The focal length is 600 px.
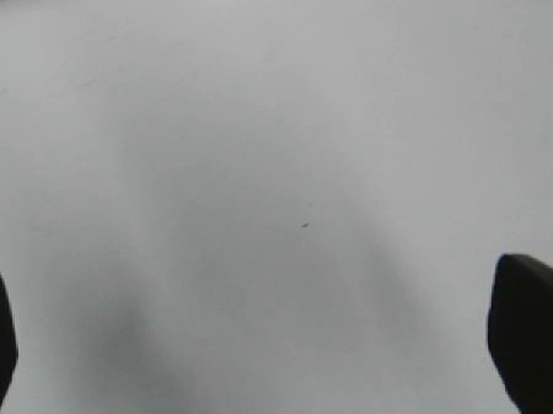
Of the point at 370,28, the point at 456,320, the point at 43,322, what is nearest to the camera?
the point at 43,322

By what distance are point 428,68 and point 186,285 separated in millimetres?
167

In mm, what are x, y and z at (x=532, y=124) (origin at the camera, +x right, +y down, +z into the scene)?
(131, -42, 315)

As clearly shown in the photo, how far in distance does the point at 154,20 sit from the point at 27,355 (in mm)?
170

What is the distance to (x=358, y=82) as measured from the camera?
309 millimetres

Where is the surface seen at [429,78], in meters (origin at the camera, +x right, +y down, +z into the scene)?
(0.079, -0.067, 0.315)

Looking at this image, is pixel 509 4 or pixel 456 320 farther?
pixel 509 4

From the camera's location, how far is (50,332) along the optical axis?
0.860ft

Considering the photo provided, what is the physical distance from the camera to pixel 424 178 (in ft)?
0.99

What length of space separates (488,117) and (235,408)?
18.9 centimetres

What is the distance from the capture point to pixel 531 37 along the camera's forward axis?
32.8 cm

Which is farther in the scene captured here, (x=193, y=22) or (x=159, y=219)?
(x=193, y=22)

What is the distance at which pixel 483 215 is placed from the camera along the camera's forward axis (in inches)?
11.80

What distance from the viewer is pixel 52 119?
28.5 centimetres

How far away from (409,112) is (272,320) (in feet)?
0.41

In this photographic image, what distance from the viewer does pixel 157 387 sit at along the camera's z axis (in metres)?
0.26

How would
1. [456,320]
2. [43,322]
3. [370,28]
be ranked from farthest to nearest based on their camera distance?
1. [370,28]
2. [456,320]
3. [43,322]

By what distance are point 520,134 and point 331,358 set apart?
149 mm

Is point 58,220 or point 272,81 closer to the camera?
point 58,220

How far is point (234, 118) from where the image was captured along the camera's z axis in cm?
29.6

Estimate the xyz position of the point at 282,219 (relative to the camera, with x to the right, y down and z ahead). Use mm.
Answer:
(3, 6, 287)

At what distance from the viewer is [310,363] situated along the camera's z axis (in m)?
0.27

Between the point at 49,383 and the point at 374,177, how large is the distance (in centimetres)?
17.3
